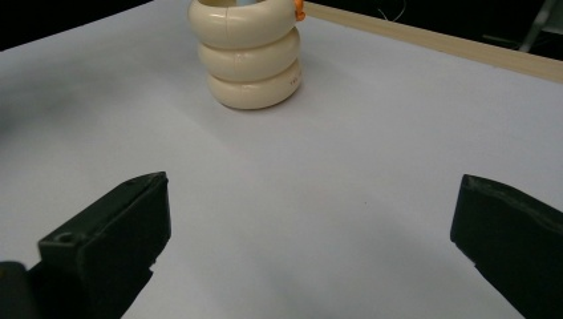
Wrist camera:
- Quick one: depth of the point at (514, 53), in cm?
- 36.3 cm.
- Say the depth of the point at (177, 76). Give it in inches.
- Maybe 14.3 in.
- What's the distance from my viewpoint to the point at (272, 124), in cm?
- It's about 28.0 cm away.
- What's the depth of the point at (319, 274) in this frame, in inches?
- That's 7.0 in.
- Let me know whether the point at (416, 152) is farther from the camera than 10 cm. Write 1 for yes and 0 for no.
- 1
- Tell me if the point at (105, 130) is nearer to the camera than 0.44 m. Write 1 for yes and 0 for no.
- 1
